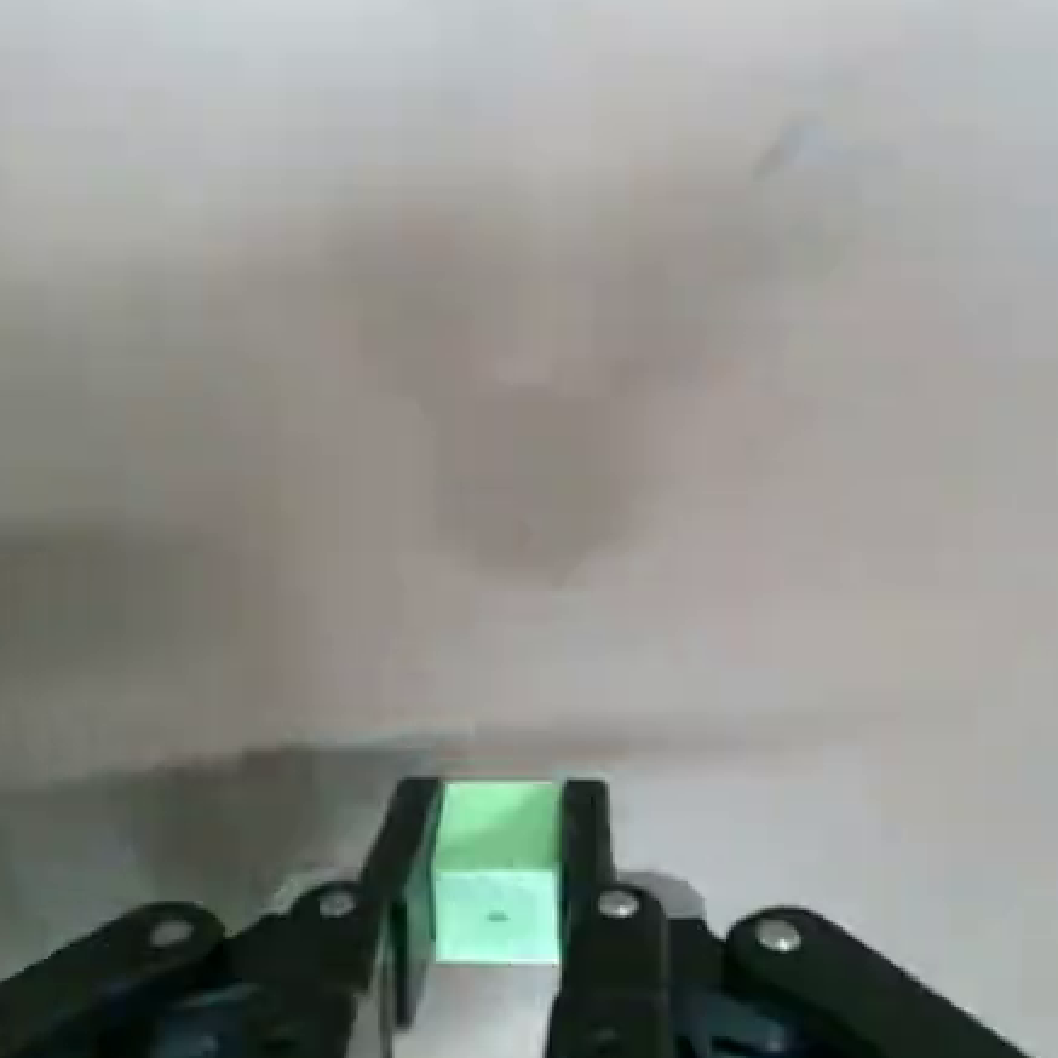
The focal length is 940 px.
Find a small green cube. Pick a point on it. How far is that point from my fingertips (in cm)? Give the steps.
Where the fingertips would meet: at (506, 831), depth: about 15.6 cm
Small green cube: at (495, 870), depth: about 12.8 cm
Forward = object depth - fingertip depth = 12.8 - 15.6 = -2.8 cm
Right of the fingertips: about 0.0 cm
Down from the fingertips: about -0.4 cm
Distance = sqrt(forward^2 + right^2 + down^2) = sqrt((-2.8)^2 + 0.0^2 + (-0.4)^2) = 2.8 cm
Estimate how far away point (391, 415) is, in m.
0.171
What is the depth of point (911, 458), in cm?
17.5
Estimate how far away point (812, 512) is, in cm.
17.8
